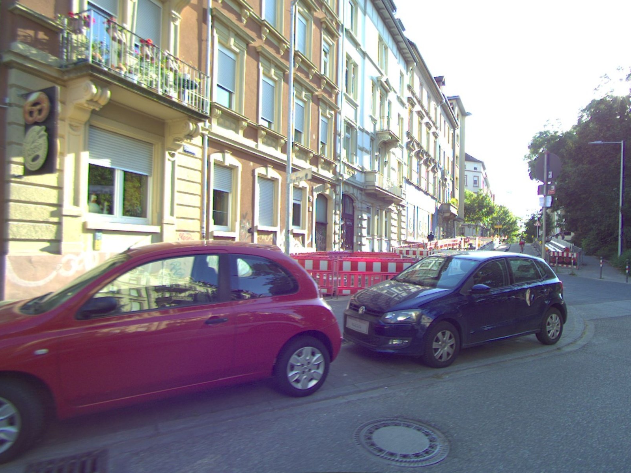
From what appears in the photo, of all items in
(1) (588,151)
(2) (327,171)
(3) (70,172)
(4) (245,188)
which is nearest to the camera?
(3) (70,172)

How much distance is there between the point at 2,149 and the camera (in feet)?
23.4

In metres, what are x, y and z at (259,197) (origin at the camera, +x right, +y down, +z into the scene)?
(-1.98, -1.33, 13.99)

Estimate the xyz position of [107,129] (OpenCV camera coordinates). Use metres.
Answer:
(-4.54, -2.27, 8.89)

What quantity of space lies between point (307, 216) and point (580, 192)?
23.9 m

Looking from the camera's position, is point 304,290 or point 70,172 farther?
point 70,172

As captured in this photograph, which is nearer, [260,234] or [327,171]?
[260,234]

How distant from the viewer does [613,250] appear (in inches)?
944

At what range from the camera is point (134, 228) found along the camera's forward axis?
30.4 ft

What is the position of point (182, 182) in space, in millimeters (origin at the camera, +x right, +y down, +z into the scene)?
(-3475, -1369, 10453)

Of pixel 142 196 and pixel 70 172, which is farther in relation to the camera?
pixel 142 196

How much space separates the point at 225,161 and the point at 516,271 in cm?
878

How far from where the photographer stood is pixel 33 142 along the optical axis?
6.80 m

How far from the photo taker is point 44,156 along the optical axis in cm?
668

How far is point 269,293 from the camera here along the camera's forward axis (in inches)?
155

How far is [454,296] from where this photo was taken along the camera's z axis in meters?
5.12

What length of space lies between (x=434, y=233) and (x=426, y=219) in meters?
3.72

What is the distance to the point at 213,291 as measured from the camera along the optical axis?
367cm

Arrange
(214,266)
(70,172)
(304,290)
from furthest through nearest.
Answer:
(70,172), (304,290), (214,266)

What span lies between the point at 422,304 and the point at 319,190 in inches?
535

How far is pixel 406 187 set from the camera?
1212 inches

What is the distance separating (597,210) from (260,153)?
76.1 ft

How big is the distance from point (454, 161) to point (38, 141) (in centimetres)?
5390
